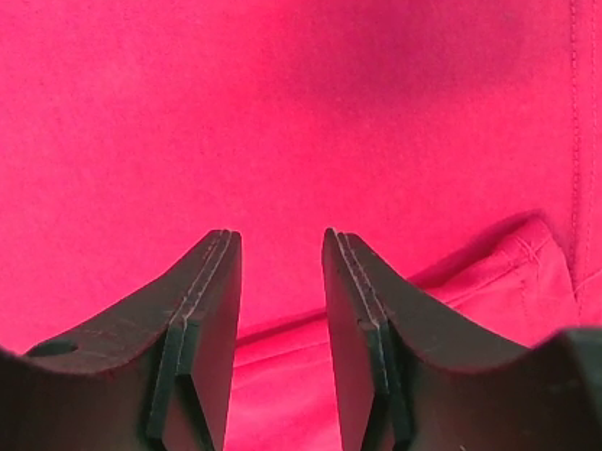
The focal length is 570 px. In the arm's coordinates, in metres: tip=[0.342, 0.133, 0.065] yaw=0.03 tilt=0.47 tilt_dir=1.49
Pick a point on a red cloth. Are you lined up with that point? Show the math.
Red cloth: at (117, 39)
Spot straight below the gripper: (266, 155)
Error right in the picture ≈ -0.047 m
Error up in the picture ≈ 0.040 m
Picture right, in the arm's axes = (cos(yaw), sin(yaw)) = (cos(0.03), sin(0.03)) = (1.000, 0.030)
Picture up, in the arm's axes = (-sin(yaw), cos(yaw)) = (-0.030, 1.000)
Move = error right × picture right + error up × picture up = -0.047 × (1.000, 0.030) + 0.040 × (-0.030, 1.000) = (-0.048, 0.039) m
Target = tip + move = (0.342, 0.133) + (-0.048, 0.039) = (0.294, 0.172) m
Distance to move = √((-0.048)² + 0.039²) = 0.062 m
Lined up (within 0.02 m)? 0.062 ≥ 0.02, so no
